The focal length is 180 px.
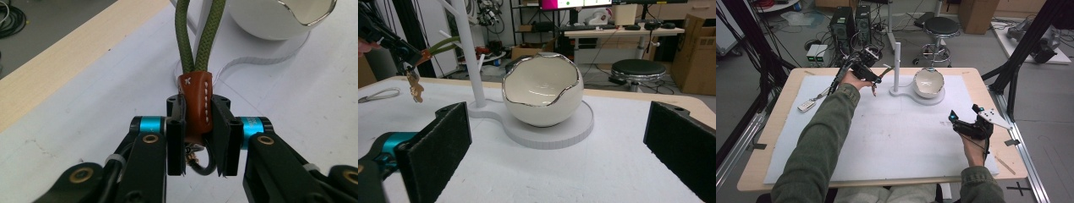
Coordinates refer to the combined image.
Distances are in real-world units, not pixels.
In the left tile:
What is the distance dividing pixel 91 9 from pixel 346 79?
123.8 centimetres

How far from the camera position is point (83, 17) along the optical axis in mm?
1065

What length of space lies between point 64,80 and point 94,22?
110 mm

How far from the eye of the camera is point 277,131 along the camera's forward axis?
0.231 meters

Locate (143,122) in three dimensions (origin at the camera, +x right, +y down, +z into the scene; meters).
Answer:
(-0.016, 0.009, 0.084)

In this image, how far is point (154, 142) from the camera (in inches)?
2.68

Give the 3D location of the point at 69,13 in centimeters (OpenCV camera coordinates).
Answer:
(-64.5, -51.5, 107.0)

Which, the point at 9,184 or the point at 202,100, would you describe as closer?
the point at 202,100

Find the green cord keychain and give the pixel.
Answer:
(208,39)

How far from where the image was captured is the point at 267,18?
20.5 cm

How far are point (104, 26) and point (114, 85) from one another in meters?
0.122

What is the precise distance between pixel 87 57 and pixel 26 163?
156 mm

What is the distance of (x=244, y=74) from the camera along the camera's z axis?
0.257m

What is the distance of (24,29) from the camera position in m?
1.020

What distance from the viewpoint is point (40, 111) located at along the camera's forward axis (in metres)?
0.225

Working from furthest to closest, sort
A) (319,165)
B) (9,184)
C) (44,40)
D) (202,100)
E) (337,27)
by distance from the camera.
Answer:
(44,40)
(337,27)
(319,165)
(9,184)
(202,100)

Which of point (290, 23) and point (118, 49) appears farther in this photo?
point (118, 49)

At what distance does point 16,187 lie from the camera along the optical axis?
0.196 meters
